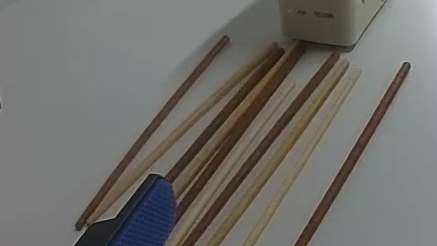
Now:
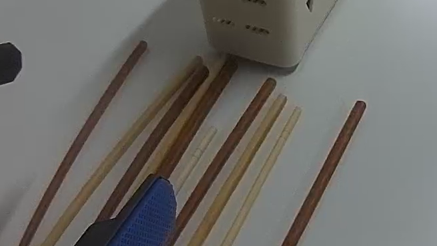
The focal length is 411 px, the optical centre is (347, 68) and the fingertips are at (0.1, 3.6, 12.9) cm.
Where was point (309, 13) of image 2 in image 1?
[362, 5]
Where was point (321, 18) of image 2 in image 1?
[370, 17]
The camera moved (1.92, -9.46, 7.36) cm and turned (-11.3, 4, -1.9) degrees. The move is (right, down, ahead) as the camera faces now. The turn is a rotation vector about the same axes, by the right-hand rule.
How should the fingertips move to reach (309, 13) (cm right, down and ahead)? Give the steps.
Same point in image 1: (362, 5)
Lens distortion: small
Without the rotation = (362, 5) rotated by (11.3, -4, 1.9) degrees = (337, -82)
Parallax in y = -82 - 13 = -95 px
Pixels from centre = -82 - 68 = -150 px
Depth = (focal length * move down - pixels from centre * move ahead) / parallax = (411 * (-9.46) - (-150) * 7.36) / (-95) = (-3888.06 - (-1104)) / (-95) = -2784.06 / (-95) = 29.3 cm
Right of the camera = (x - centre x) * depth / focal length = (309 - 347) * 29.3 / 411 = -2.7 cm
Down from the camera = (y - centre y) * depth / focal length = (13 - 68) * 29.3 / 411 = -3.9 cm
Offset = (right, down, depth) - fingertips = (-2.7, -3.9, 29.3) - (0.1, 3.6, 12.9) = (-2.8, -7.5, 16.4) cm
Between the fingers? no
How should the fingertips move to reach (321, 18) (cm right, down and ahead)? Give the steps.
Same point in image 1: (370, 17)
Lens distortion: small
Without the rotation = (370, 17) rotated by (11.3, -4, 1.9) degrees = (345, -68)
Parallax in y = -68 - 18 = -86 px
Pixels from centre = -68 - 68 = -136 px
Depth = (focal length * move down - pixels from centre * move ahead) / parallax = (411 * (-9.46) - (-136) * 7.36) / (-86) = (-3888.06 - (-1000.96)) / (-86) = -2887.1 / (-86) = 33.6 cm
Right of the camera = (x - centre x) * depth / focal length = (321 - 347) * 33.6 / 411 = -2.1 cm
Down from the camera = (y - centre y) * depth / focal length = (18 - 68) * 33.6 / 411 = -4.1 cm
Offset = (right, down, depth) - fingertips = (-2.1, -4.1, 33.6) - (0.1, 3.6, 12.9) = (-2.2, -7.7, 20.7) cm
Between the fingers? no
